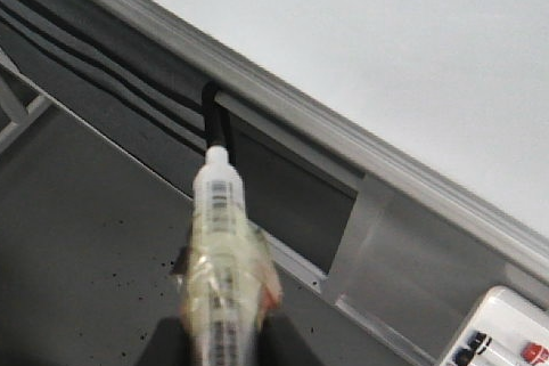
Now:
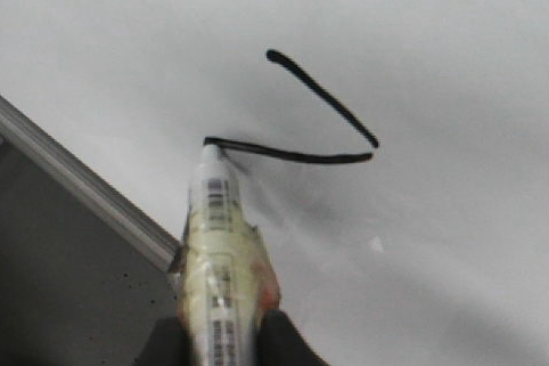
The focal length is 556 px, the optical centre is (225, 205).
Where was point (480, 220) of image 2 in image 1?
out of view
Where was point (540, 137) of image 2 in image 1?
out of view
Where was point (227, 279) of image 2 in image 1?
moved
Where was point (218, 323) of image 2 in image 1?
moved
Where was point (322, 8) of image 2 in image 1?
out of view
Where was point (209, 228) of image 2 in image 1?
moved
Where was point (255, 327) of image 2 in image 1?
on the gripper
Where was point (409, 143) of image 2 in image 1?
out of view
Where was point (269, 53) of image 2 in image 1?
out of view
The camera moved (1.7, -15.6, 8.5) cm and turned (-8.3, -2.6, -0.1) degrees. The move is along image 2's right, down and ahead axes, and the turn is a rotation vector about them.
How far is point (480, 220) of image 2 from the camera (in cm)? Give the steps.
Match in image 1: out of view, so can't triangulate
Depth ≈ 13.2 cm
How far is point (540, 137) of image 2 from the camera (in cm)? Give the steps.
Match in image 1: out of view, so can't triangulate
Depth ≈ 11.4 cm
